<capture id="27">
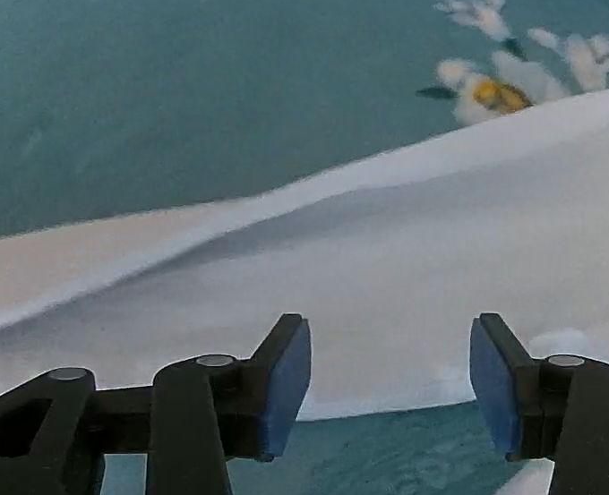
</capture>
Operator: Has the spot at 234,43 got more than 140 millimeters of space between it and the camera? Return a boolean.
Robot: True
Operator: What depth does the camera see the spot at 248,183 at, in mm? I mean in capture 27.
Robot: Around 241 millimeters
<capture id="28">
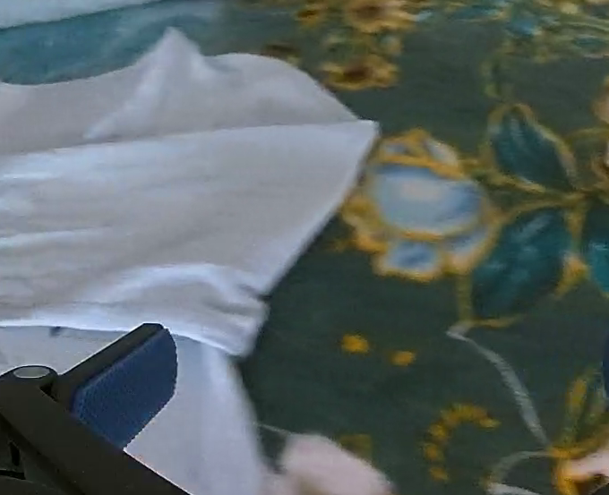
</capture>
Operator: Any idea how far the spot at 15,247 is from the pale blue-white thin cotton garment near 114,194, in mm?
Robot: Around 59 millimeters
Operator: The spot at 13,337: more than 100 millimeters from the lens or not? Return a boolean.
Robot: True
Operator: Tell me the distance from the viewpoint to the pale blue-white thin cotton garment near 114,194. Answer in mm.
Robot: Around 325 millimeters
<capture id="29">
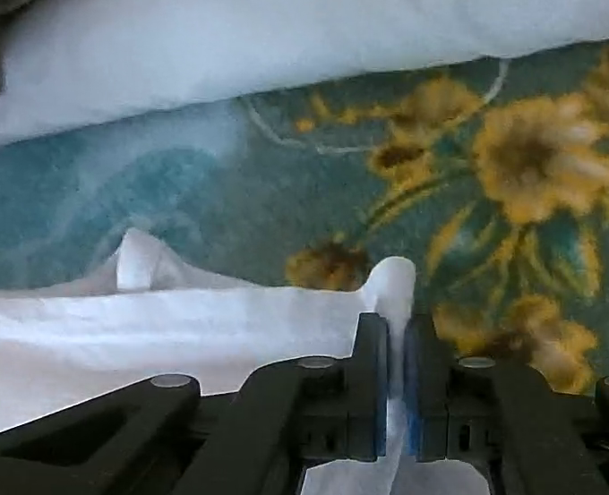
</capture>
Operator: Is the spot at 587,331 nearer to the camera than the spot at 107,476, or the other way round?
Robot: The spot at 107,476
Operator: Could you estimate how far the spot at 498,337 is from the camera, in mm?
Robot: Around 159 millimeters
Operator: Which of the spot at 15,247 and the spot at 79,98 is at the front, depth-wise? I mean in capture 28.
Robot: The spot at 15,247
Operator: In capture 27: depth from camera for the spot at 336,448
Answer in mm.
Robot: Around 204 millimeters
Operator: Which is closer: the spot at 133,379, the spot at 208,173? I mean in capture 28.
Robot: The spot at 133,379
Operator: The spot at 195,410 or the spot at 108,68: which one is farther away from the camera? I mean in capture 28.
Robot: The spot at 108,68
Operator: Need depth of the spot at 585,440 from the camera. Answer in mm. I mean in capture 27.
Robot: Around 73 millimeters
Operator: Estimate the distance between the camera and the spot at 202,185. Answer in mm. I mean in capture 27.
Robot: Around 240 millimeters
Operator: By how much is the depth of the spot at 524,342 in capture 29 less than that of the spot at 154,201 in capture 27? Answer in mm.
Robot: 80 millimeters
